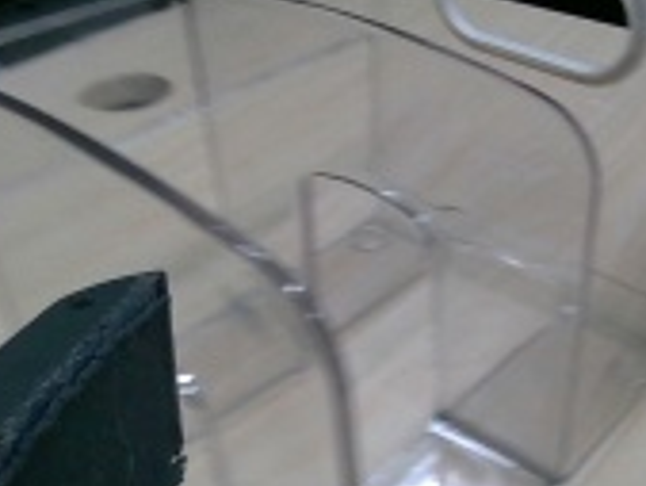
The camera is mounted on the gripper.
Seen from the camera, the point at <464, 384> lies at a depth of 11.1 inches.
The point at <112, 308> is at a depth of 3.5 inches.
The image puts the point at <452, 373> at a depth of 11.3 inches.
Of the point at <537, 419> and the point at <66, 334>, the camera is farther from the point at <537, 419>.
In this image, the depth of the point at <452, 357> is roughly 11.6 inches.
